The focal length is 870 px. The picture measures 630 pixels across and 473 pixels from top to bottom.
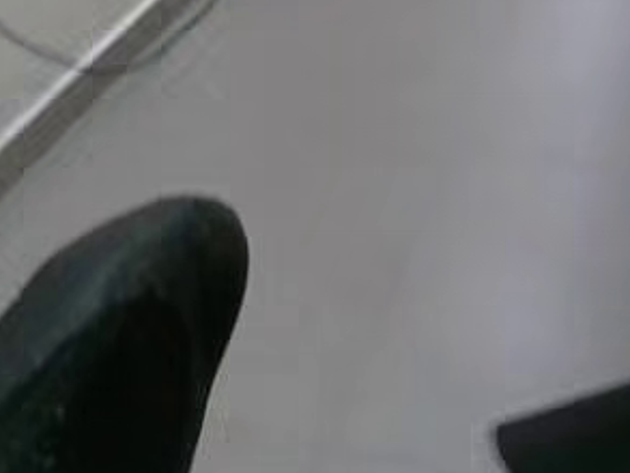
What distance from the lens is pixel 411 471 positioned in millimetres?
923

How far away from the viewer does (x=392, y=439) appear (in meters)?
0.95

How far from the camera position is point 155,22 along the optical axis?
62.91 inches

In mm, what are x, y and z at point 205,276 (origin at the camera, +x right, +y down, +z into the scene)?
(-11, 4, 91)

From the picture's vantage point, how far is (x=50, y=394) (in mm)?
69

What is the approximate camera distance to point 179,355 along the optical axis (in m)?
0.09

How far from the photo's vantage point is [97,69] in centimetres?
149.2

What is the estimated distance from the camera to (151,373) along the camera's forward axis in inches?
3.15

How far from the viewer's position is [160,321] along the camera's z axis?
0.08 m

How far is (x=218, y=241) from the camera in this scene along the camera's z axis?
94mm
